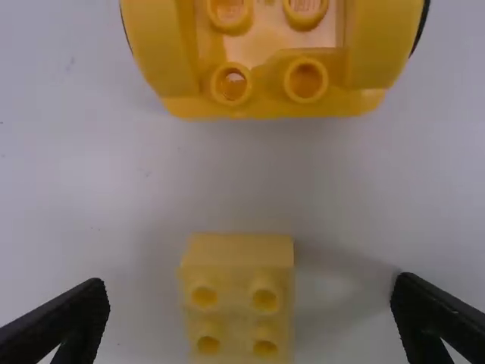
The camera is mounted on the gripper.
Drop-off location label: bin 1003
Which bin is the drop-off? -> Bin 1003
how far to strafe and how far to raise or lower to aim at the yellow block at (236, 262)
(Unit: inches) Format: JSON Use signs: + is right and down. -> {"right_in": -0.2, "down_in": -0.7}
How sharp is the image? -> Somewhat blurry and soft
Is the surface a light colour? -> Yes, it's light grey
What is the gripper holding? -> Nothing
